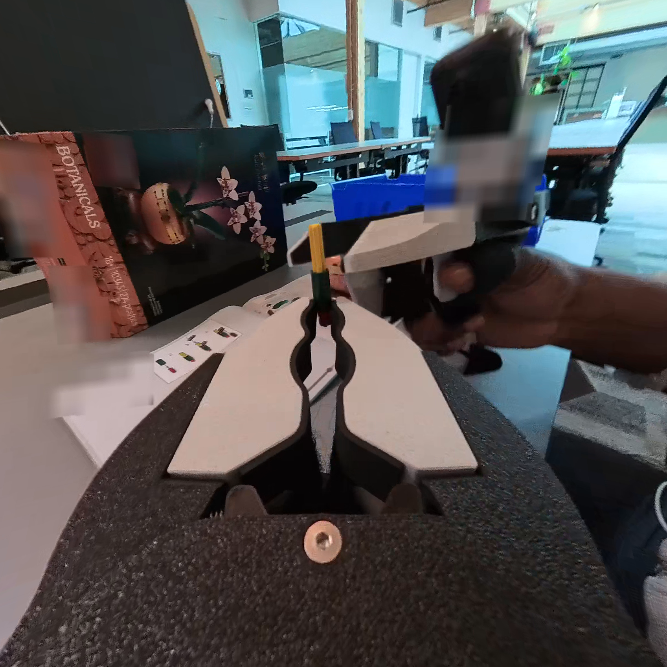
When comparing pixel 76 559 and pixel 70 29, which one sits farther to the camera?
pixel 70 29

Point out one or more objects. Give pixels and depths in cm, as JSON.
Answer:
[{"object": "open instruction booklet", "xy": [199, 343], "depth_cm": 31.6}]

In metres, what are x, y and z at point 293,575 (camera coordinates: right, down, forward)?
(-0.006, 0.035, 0.047)

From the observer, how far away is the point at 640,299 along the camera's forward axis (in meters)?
0.185

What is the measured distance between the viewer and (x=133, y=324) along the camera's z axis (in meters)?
0.335

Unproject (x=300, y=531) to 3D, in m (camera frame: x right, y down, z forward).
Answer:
(-0.005, 0.032, 0.052)

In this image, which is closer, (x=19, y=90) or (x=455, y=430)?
(x=455, y=430)

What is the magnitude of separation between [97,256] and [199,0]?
5900mm

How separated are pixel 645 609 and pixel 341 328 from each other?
0.260m

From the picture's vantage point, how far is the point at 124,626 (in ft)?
0.139

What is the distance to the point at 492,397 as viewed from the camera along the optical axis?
238 millimetres

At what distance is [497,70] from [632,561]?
0.324 metres

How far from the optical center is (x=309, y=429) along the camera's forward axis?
0.078m

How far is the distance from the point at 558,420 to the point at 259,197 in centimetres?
119.8

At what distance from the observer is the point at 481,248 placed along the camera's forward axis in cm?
15.2

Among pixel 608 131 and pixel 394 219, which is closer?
pixel 394 219

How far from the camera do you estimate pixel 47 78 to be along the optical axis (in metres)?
0.318

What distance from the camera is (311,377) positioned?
0.261 meters
